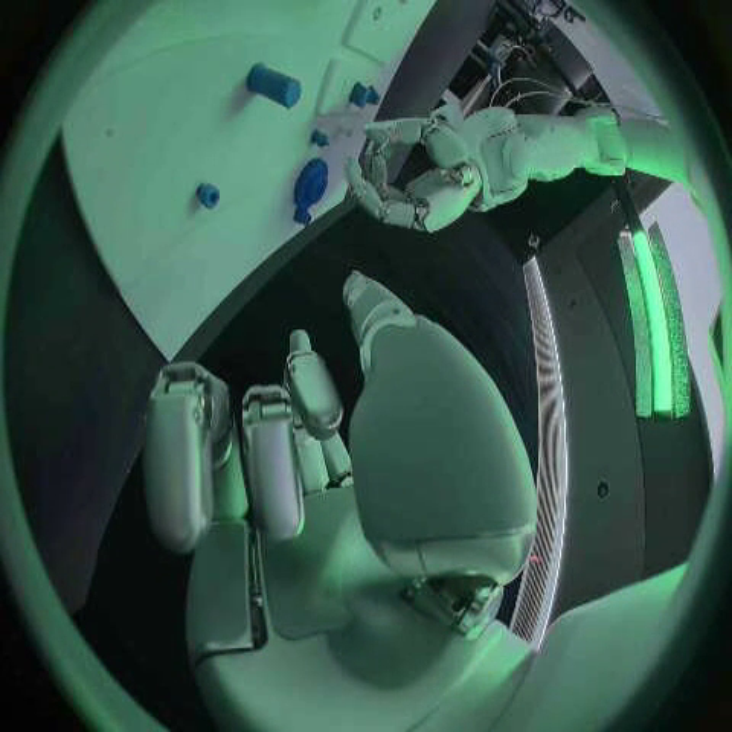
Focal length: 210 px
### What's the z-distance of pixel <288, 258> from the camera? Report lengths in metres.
0.356 m

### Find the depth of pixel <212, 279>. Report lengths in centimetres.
18.4 cm

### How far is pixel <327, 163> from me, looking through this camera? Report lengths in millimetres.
233 mm

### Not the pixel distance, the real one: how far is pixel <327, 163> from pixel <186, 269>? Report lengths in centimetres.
21.4 cm

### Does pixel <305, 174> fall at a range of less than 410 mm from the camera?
yes

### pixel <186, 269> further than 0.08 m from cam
yes

